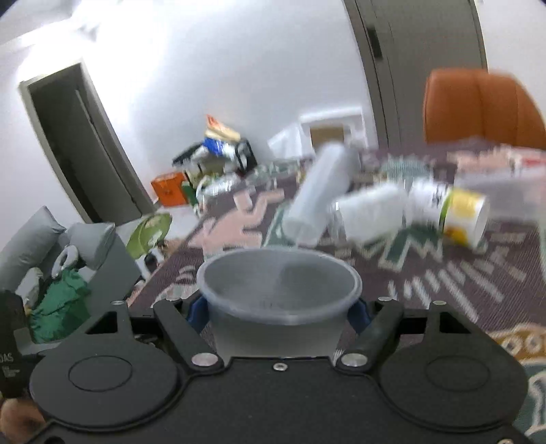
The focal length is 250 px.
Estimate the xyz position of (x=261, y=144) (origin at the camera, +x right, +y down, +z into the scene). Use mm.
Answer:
(-136, -616, 1900)

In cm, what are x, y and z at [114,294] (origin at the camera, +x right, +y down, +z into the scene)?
(-99.7, 42.5, 125.6)

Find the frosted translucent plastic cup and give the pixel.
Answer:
(280, 293)

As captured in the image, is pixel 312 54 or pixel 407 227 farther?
pixel 312 54

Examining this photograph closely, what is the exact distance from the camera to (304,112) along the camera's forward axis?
164.5 centimetres

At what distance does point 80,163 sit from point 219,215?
288.5 cm

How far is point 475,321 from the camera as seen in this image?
0.178 meters

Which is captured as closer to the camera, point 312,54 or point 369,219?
point 369,219

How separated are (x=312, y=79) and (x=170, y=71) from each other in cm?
117.3

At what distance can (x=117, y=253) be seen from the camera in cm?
129.9

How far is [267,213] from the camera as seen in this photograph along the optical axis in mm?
444

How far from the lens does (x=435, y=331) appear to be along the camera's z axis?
66mm

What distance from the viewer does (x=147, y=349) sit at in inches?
2.15

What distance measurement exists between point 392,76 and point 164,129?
1945mm

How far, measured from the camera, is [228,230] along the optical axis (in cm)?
44.1

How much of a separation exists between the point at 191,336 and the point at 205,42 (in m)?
2.026

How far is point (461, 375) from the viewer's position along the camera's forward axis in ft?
0.132

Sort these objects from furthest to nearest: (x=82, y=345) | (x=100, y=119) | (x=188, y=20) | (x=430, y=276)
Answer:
(x=100, y=119) → (x=188, y=20) → (x=430, y=276) → (x=82, y=345)
